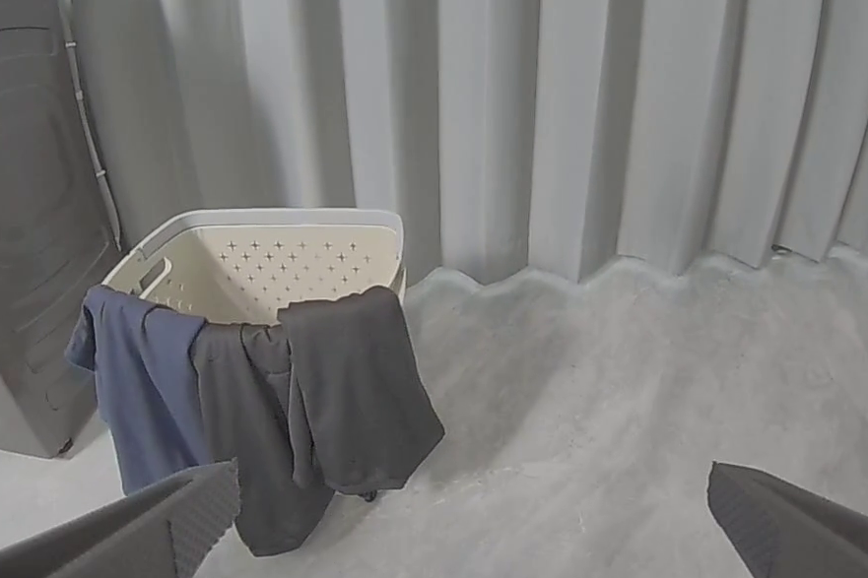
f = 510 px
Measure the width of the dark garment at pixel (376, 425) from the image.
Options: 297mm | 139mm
139mm
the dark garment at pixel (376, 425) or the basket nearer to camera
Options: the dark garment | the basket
the dark garment
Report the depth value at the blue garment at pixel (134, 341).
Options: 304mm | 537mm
537mm
